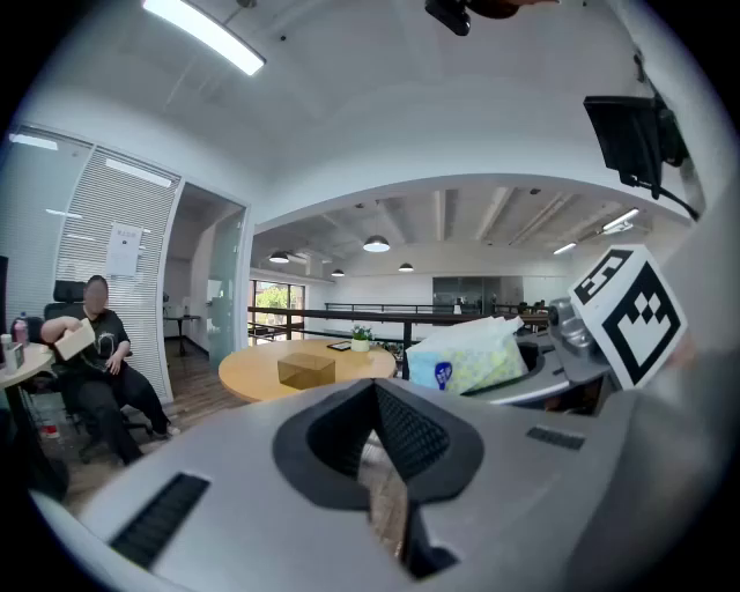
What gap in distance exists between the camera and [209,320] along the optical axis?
1875 millimetres

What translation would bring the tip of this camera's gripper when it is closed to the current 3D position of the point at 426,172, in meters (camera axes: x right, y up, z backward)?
(0.416, 0.982, -1.032)

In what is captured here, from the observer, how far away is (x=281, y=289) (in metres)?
5.535

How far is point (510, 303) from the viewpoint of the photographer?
4.985 metres

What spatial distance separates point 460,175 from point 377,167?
0.684 m

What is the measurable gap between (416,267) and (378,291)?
1.623 metres

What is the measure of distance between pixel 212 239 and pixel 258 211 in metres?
0.958

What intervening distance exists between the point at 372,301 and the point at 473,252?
3951 millimetres

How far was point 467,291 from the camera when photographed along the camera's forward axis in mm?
5499

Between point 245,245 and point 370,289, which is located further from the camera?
point 370,289

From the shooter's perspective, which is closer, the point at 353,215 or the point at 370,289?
the point at 353,215

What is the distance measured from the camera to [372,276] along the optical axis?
254.17 inches

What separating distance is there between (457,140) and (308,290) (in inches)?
272.10

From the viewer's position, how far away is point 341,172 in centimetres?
143.5

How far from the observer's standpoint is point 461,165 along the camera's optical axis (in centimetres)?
104.3

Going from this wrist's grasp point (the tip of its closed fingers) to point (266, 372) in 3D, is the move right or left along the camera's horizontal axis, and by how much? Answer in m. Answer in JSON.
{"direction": "left", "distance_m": 0.438}

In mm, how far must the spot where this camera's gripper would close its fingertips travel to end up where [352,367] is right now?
713

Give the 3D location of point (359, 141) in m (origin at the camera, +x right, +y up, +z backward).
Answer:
(-0.112, 1.504, -1.392)

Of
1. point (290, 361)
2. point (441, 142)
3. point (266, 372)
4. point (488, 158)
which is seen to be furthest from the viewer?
point (441, 142)

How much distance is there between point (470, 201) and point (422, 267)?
2.778 meters

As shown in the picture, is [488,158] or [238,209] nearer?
[488,158]

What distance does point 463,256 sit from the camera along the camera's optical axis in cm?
547.9

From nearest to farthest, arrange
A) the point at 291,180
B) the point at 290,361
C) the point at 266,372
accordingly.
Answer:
the point at 290,361 → the point at 266,372 → the point at 291,180

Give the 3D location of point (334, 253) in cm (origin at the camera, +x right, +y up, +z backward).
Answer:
(-128.4, 147.1, -613.7)

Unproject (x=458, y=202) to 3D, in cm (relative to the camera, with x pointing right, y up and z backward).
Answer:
(205.9, 214.9, -357.0)

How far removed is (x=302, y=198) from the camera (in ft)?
5.220

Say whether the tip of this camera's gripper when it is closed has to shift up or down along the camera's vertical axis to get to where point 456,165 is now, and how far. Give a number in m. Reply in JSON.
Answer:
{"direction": "up", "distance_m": 1.019}
